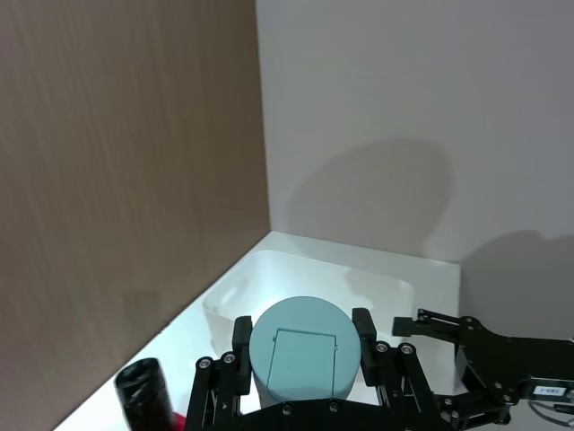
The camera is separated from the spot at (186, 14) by 60.6 centimetres.
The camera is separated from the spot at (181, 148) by 64.4 centimetres.
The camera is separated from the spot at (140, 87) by 54.3 centimetres.
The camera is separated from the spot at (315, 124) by 84.2 centimetres.
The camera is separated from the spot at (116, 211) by 53.7 centimetres.
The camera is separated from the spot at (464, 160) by 72.8 centimetres.
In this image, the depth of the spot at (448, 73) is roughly 68.1 centimetres.
